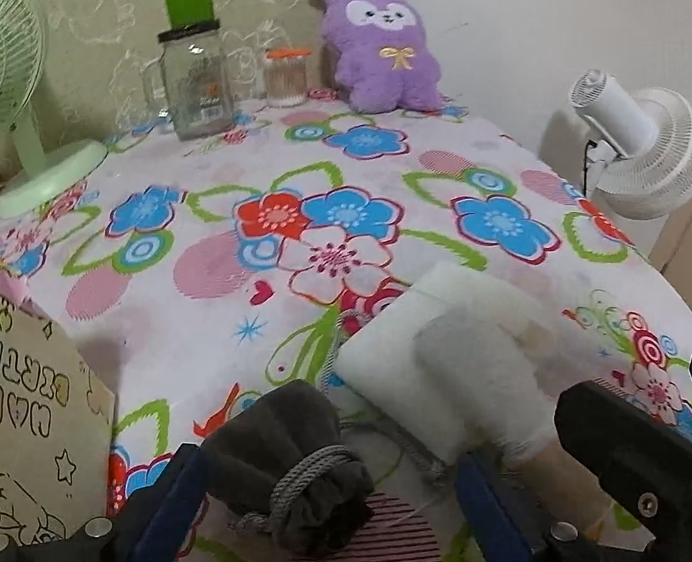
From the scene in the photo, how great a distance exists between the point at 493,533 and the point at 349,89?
1.603ft

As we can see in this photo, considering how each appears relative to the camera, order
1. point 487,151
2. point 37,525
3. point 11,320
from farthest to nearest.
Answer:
point 487,151 → point 11,320 → point 37,525

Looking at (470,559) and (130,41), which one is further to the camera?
(130,41)

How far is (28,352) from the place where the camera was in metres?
0.10

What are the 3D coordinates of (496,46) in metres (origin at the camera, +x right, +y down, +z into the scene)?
(0.259, -0.419, 0.548)

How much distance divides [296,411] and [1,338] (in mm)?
105

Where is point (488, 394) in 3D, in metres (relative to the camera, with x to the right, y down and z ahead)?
(0.049, 0.037, 0.121)

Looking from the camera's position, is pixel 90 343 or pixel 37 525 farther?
pixel 90 343

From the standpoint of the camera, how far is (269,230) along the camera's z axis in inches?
10.24

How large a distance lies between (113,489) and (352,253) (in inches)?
7.28

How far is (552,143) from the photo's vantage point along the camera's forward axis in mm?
707

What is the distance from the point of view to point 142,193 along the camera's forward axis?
32.0 cm

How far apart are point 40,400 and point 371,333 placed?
13.6 centimetres

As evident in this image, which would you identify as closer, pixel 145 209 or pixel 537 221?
pixel 537 221

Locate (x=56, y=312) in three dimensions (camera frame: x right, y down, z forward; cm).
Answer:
(-19.8, 1.3, 21.2)

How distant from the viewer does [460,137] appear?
39.0cm

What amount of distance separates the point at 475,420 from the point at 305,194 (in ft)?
0.71

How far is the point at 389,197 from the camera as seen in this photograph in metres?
0.29

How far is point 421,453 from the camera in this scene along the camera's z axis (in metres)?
0.14

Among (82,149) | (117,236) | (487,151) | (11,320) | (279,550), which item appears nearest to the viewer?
(11,320)

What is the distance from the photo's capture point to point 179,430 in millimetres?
152

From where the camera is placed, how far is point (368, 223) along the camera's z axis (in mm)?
262

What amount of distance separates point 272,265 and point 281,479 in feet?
0.48
